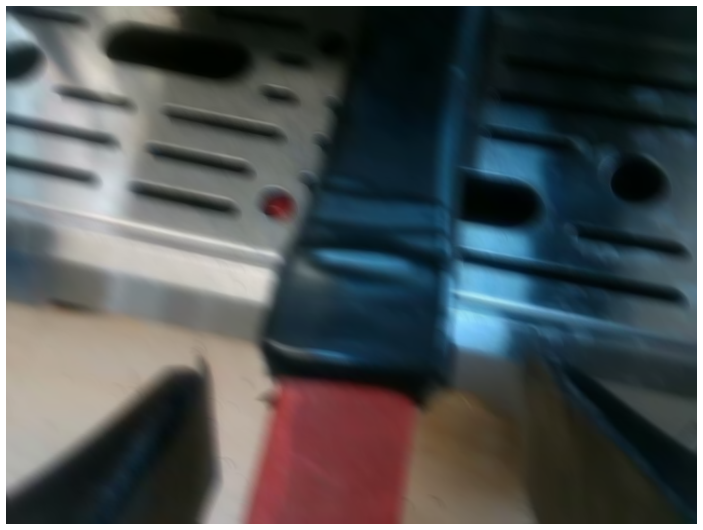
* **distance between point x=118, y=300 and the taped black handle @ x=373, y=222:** 6 in
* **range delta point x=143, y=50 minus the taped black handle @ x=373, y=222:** 6 in
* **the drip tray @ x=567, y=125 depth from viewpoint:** 9 in
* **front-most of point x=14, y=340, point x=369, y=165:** point x=369, y=165
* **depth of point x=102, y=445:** 4 in
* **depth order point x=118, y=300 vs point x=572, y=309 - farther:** point x=118, y=300
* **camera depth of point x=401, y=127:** 4 in
